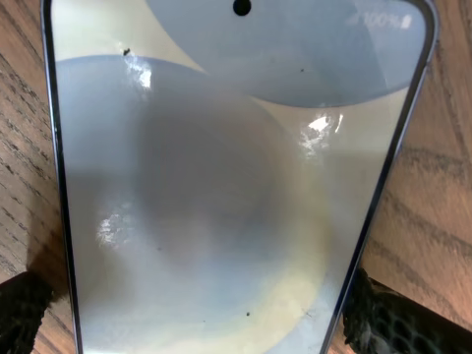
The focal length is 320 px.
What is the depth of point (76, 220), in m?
0.086
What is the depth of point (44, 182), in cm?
8.3
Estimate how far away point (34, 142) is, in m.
0.079
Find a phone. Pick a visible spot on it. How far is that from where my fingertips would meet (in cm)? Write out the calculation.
Where the fingertips would meet: pixel (195, 290), depth ≈ 9.5 cm
Phone: pixel (231, 102), depth ≈ 7.4 cm
Ahead = object depth − fingertip depth = 7.4 − 9.5 = -2.1 cm
Right of the fingertips ≈ 0.9 cm
Down from the fingertips ≈ -5.1 cm
Total distance = √(ahead² + right² + down²) = √((-2.1)² + 0.9² + (-5.1)²) = 5.6 cm
